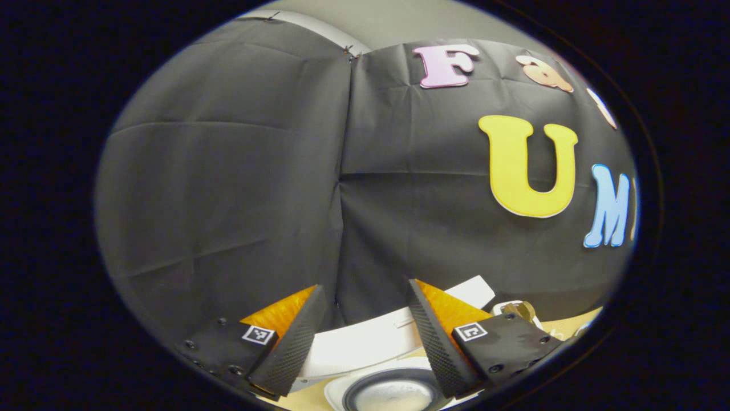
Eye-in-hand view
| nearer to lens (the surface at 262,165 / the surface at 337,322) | The surface at 262,165. |
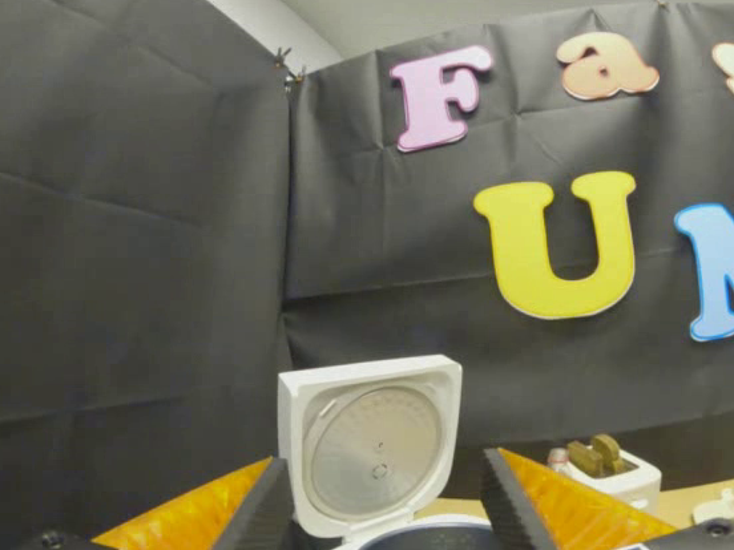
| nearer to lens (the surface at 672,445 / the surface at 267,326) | The surface at 672,445. |
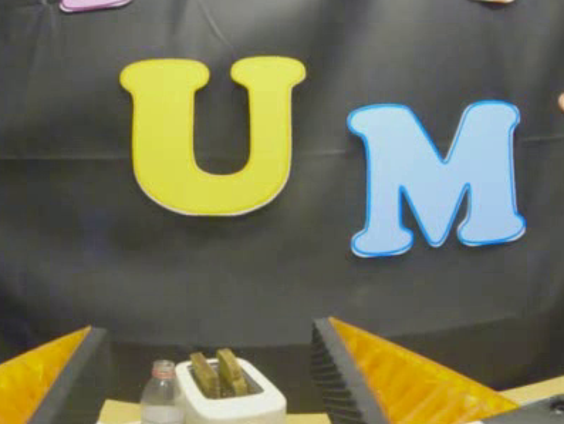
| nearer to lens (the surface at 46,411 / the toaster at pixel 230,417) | The surface at 46,411. |
